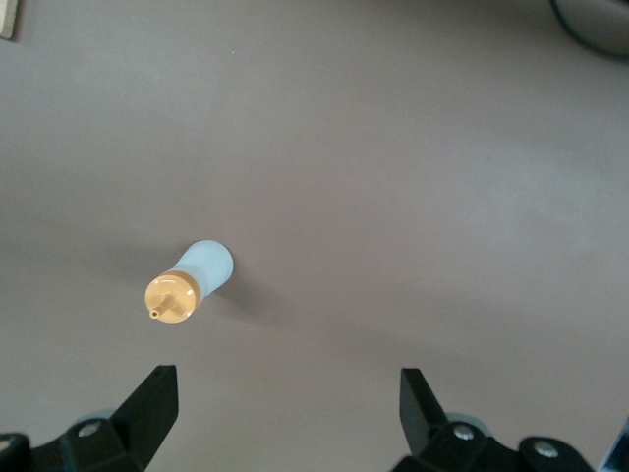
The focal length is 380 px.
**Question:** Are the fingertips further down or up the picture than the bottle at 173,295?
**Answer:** down

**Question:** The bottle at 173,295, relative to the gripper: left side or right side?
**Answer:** left

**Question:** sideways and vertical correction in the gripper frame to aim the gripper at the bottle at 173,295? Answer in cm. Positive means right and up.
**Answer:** (-13.8, -2.8)

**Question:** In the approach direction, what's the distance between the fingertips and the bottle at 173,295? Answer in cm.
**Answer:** 23.5

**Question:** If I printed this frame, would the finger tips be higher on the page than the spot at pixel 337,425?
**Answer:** yes

